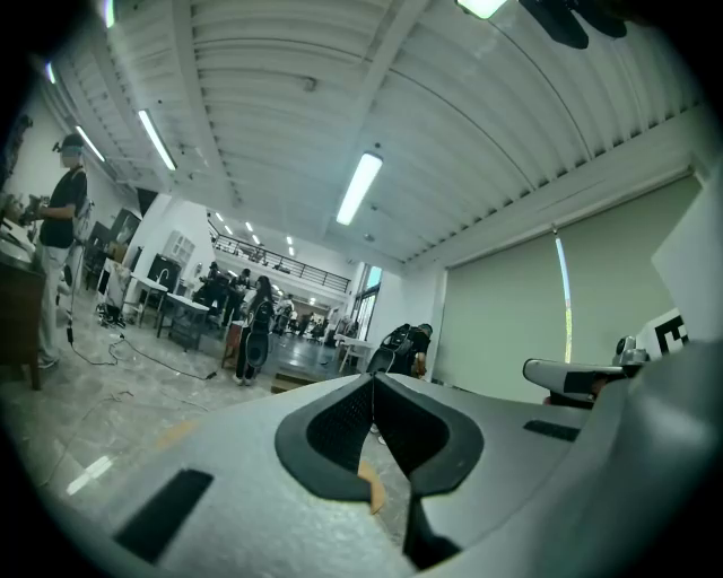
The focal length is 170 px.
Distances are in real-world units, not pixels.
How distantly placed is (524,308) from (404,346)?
140.7 cm

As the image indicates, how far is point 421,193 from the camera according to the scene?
186.8 centimetres

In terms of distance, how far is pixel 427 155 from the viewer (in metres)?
1.381

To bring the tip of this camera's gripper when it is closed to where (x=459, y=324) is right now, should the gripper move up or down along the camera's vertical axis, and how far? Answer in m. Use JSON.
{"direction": "down", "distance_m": 0.456}

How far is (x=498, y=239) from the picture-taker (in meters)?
1.859

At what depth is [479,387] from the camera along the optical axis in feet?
5.411

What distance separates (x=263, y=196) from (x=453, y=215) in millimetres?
3025

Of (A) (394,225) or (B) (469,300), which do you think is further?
(A) (394,225)

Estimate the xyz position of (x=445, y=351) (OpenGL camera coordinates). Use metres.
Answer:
(1.149, -0.926, -2.330)

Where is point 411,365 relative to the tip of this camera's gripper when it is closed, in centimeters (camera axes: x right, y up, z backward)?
(48.7, -80.7, -170.3)

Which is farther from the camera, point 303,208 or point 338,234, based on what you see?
point 338,234

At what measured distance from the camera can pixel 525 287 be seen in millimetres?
1528

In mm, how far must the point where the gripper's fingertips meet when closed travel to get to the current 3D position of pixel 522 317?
2180

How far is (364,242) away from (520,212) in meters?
2.582

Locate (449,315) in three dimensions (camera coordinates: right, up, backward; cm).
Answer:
(125.8, -40.9, -250.2)

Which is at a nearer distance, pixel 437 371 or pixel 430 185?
pixel 430 185

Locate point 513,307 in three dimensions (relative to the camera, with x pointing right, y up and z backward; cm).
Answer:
(166.5, -21.1, -161.4)

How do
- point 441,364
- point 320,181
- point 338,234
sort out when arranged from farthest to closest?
point 338,234 → point 441,364 → point 320,181

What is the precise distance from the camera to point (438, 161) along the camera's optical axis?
1.414 metres

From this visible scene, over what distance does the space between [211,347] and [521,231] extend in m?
4.862

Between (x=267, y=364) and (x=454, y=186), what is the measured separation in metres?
3.777

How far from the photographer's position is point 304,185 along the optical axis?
7.007 ft

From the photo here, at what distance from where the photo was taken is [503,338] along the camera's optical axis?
162.0 cm

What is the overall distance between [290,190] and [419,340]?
2761 millimetres

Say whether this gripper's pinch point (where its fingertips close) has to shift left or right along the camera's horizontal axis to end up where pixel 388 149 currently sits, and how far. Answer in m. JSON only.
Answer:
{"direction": "right", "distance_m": 0.192}

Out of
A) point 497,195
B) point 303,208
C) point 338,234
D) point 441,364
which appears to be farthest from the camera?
point 338,234

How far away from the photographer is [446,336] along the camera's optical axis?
2.402 m
